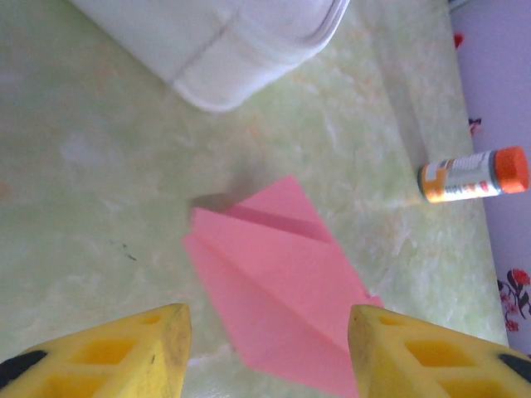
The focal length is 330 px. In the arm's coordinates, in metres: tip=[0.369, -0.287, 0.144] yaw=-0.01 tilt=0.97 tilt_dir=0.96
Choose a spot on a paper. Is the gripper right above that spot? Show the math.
Paper: pixel (283, 285)
Spot straight below the gripper: (132, 286)
Offset right in the picture ≈ 0.086 m
Offset up in the picture ≈ 0.002 m
Picture right, in the arm's axes = (cos(yaw), sin(yaw)) = (cos(-0.01), sin(-0.01)) = (1.000, -0.010)
Picture up, in the arm's axes = (-sin(yaw), cos(yaw)) = (0.010, 1.000)
Move = offset right × picture right + offset up × picture up = 0.086 × (1.000, -0.010) + 0.002 × (0.010, 1.000) = (0.086, 0.001) m
Goal = tip + move = (0.369, -0.287) + (0.086, 0.001) = (0.455, -0.286) m
Length of the move = √(0.086² + 0.001²) = 0.086 m
Lined up (within 0.02 m)? 0.086 ≥ 0.02, so no
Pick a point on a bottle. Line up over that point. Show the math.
Bottle: pixel (491, 173)
Spot straight below the gripper: (132, 286)
Offset right in the picture ≈ 0.354 m
Offset up in the picture ≈ 0.124 m
Picture right, in the arm's axes = (cos(yaw), sin(yaw)) = (cos(-0.01), sin(-0.01)) = (1.000, -0.010)
Picture up, in the arm's axes = (-sin(yaw), cos(yaw)) = (0.010, 1.000)
Move = offset right × picture right + offset up × picture up = 0.354 × (1.000, -0.010) + 0.124 × (0.010, 1.000) = (0.355, 0.120) m
Goal = tip + move = (0.369, -0.287) + (0.355, 0.120) = (0.724, -0.167) m
Length of the move = √(0.355² + 0.120²) = 0.375 m
Lined up before moving (within 0.02 m)? 0.375 ≥ 0.02, so no
